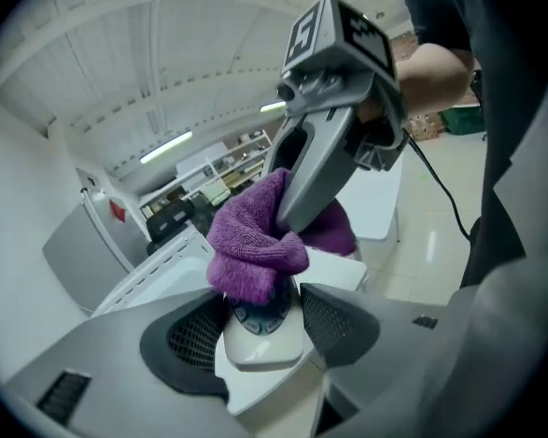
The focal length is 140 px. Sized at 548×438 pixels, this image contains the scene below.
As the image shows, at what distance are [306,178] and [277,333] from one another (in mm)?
104

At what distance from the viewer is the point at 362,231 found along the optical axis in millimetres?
437

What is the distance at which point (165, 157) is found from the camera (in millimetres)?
2883

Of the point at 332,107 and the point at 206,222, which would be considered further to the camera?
the point at 206,222

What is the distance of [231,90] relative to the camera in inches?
91.19

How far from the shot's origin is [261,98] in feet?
11.307

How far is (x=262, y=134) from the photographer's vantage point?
3.813 metres

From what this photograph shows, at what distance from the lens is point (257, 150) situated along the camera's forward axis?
157.45 inches

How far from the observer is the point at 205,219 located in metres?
0.983

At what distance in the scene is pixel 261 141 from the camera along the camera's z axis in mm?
4060

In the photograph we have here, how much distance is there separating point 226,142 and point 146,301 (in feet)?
14.886

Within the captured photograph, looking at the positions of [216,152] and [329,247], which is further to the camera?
[216,152]

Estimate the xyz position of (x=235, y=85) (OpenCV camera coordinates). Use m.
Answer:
(-0.770, -2.851, 2.230)

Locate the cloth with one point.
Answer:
(260, 235)

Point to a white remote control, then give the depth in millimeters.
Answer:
(264, 337), 69 millimeters

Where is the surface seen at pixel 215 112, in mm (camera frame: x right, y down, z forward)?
(-1472, -2737, 2891)

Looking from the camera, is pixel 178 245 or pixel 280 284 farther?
pixel 178 245

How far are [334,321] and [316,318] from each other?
0.018m

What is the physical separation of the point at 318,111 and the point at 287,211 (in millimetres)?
97
